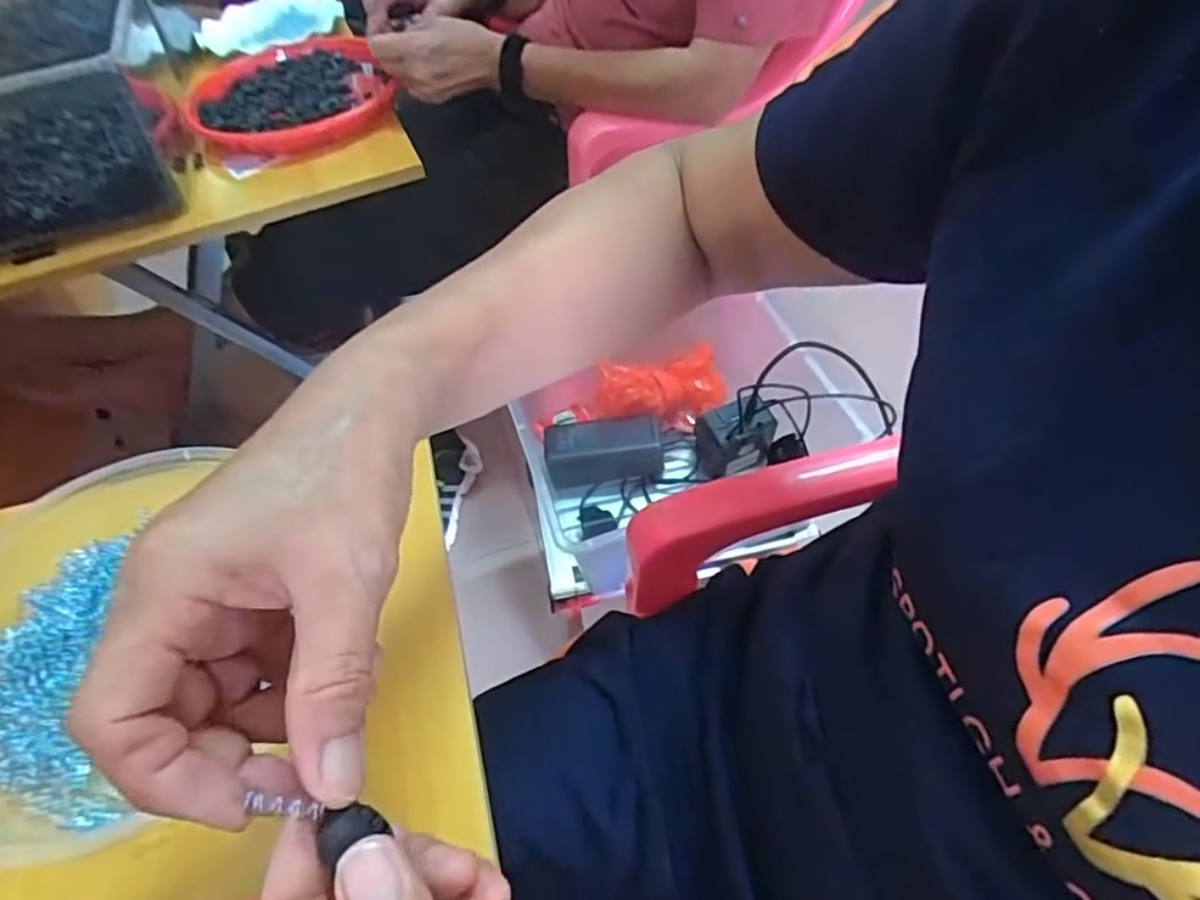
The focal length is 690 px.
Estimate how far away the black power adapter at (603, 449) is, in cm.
78.7
